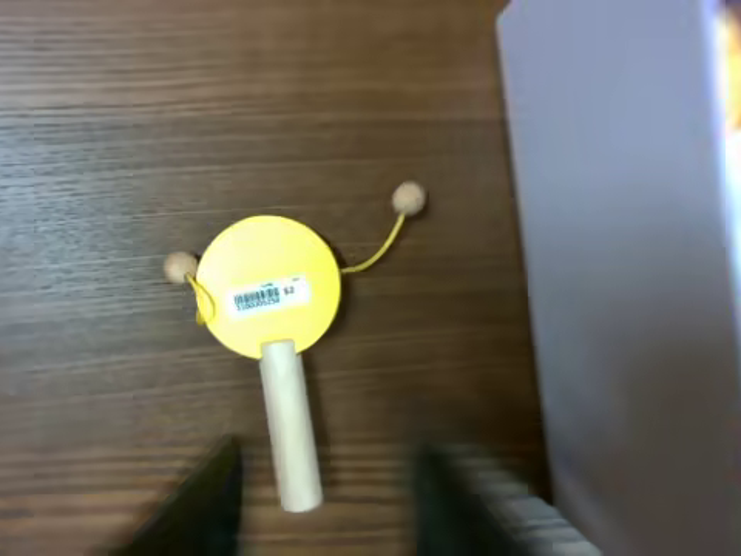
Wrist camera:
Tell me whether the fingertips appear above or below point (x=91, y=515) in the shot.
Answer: above
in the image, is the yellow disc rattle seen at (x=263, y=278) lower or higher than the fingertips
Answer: higher
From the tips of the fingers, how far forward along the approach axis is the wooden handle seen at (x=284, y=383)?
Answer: 6.6 cm
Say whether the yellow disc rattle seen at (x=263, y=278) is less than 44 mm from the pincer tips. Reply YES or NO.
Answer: NO
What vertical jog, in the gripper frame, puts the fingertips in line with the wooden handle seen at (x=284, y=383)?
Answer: down: 3.4 cm
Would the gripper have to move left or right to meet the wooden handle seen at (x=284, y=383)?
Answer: left
